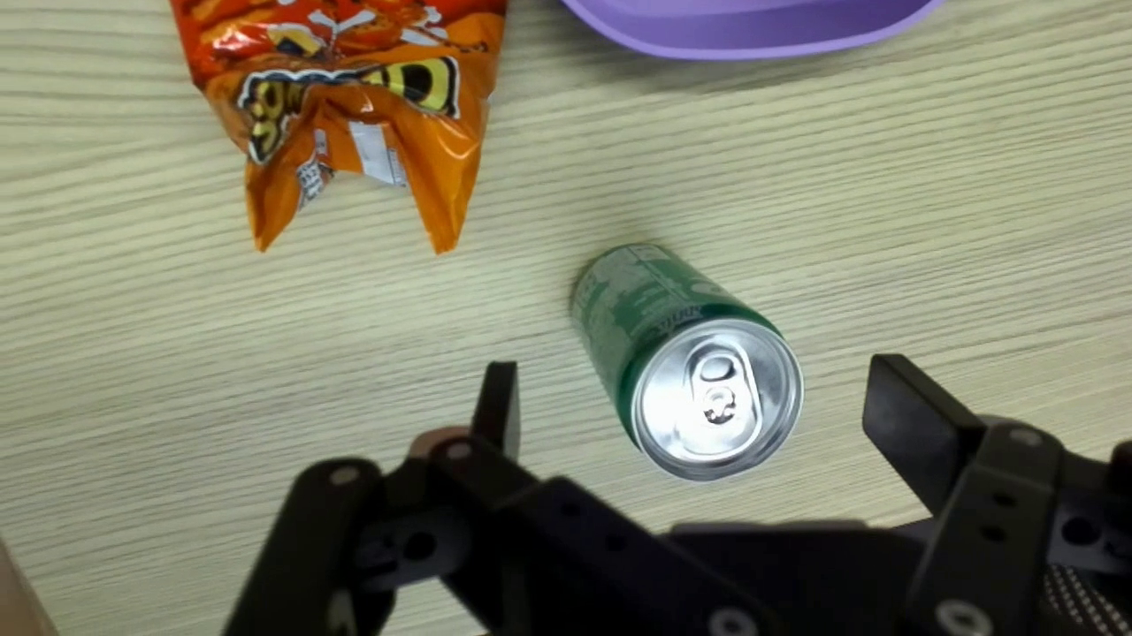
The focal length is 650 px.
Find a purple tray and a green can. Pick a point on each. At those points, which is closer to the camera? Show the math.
Purple tray: pixel (752, 39), depth ≈ 24.0 cm
Green can: pixel (686, 358), depth ≈ 18.8 cm
Compare the depths: 18.8 < 24.0
Closer to the camera: green can
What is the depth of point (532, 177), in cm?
26.4
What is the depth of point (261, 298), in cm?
26.1
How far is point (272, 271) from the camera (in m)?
0.26
